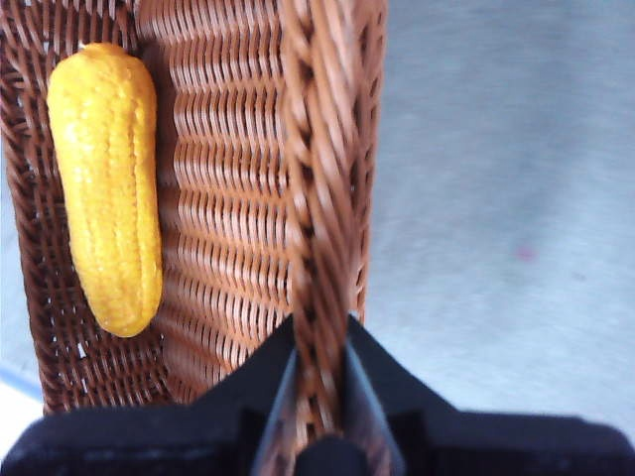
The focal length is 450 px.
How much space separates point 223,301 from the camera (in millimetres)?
204

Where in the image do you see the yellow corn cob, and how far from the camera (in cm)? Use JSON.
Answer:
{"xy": [108, 183], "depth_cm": 20.7}

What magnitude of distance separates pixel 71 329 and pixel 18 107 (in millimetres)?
115

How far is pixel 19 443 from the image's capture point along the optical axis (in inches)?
2.11

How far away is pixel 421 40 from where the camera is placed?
12.37 inches

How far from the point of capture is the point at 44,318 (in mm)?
228

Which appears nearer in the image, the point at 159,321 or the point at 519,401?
the point at 159,321

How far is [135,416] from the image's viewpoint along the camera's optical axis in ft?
0.19

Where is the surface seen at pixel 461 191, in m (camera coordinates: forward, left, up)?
(0.318, -0.097, 0.032)

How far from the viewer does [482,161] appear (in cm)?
31.3

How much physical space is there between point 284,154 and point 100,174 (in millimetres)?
93

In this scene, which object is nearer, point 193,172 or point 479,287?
point 193,172

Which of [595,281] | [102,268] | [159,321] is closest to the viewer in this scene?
[102,268]

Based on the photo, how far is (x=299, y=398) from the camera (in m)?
0.09

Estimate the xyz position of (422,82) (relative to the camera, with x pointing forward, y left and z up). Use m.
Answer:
(0.317, -0.068, 0.109)

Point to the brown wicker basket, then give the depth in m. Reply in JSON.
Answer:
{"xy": [228, 197], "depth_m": 0.194}

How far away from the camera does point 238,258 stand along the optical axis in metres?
0.19

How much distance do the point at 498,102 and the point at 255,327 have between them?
230mm

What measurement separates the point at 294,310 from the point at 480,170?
0.799 feet
